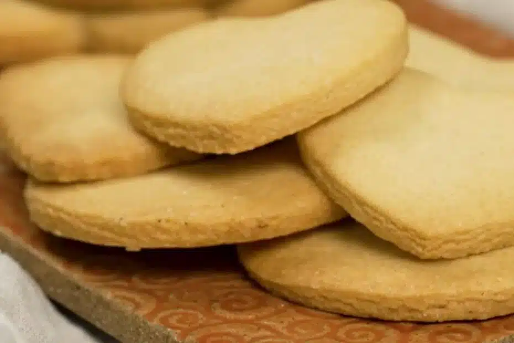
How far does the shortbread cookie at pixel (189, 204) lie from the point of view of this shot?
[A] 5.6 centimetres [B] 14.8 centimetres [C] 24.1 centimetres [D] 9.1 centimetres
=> C
